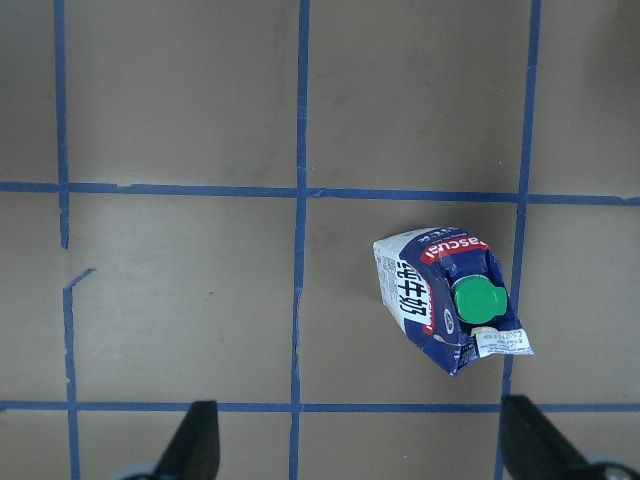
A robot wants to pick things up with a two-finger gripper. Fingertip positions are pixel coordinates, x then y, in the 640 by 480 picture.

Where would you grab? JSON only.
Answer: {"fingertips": [[418, 353], [529, 328]]}

